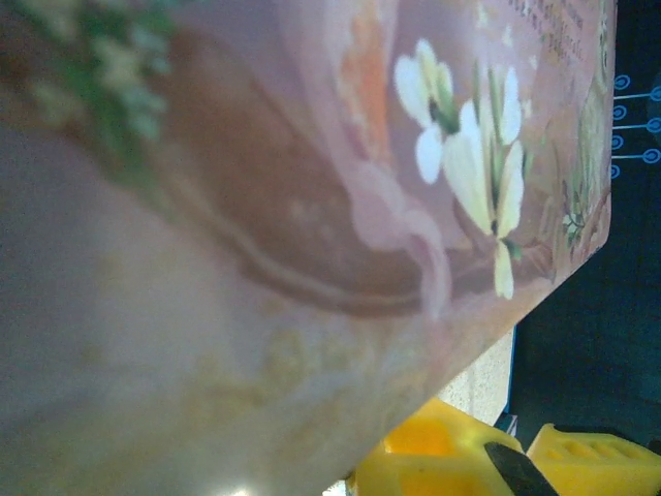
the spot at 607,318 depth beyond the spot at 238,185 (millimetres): 487
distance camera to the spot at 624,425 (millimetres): 528
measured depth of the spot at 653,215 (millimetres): 493
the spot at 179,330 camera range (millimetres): 39
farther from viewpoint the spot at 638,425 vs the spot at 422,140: spot at 638,425
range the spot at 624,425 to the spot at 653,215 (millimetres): 278
